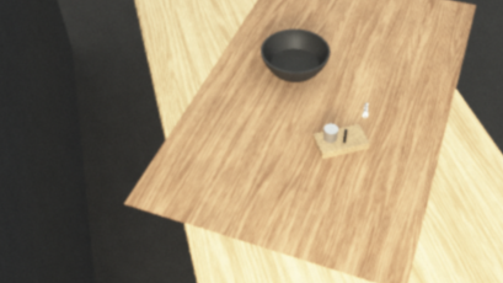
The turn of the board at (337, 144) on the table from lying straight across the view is 16°.
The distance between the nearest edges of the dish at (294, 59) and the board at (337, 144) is 121 millimetres.
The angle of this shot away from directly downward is 43°.
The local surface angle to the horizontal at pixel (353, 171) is 0°.
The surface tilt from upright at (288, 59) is 90°.
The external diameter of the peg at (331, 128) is 22 millimetres.
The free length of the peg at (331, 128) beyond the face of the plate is 21 millimetres.
